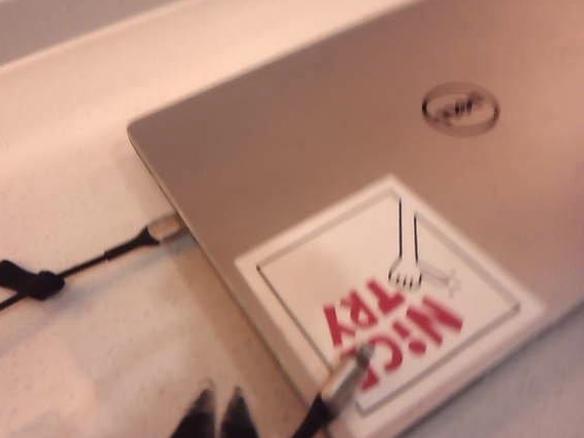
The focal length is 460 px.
[request] Is the plug near (345,375) on the left or right of the gripper as seen in the photo? Answer in JSON.
[reply] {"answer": "right"}
[request] Is the red-lettered sticker near (389,305) on the left or right of the gripper as seen in the photo? Answer in JSON.
[reply] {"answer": "right"}
[request] How far away along the pointing direction is the red-lettered sticker near (389,305) from the gripper fingertips in millimetres? Answer in JSON.
[reply] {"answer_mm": 84}
[request] Looking at this photo, what's the depth of the plug near (345,375) in millimetres? Answer in JSON.
[reply] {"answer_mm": 168}
